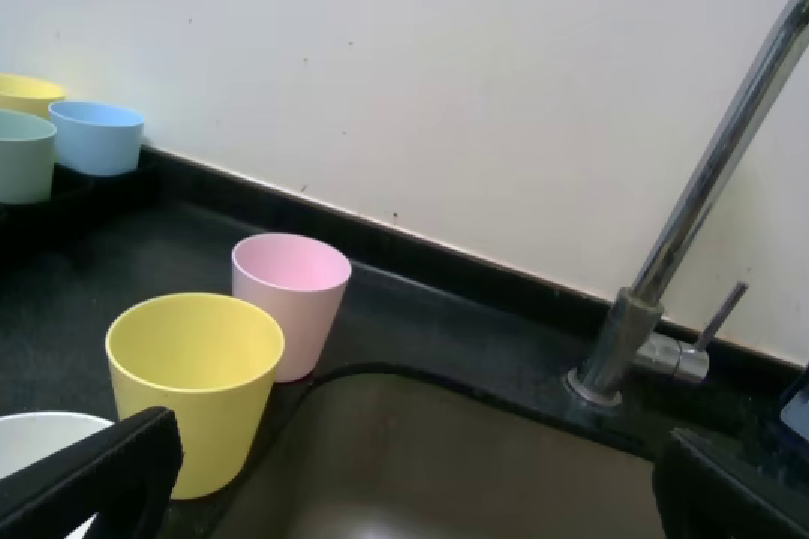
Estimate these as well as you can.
The faucet near (626, 346) is at a depth of 412 mm.
Measured against the claw, the pink cup near (291, 270) lies left.
The forward offset of the pink cup near (291, 270) from the gripper's fingertips along the approach axis is 245 mm.
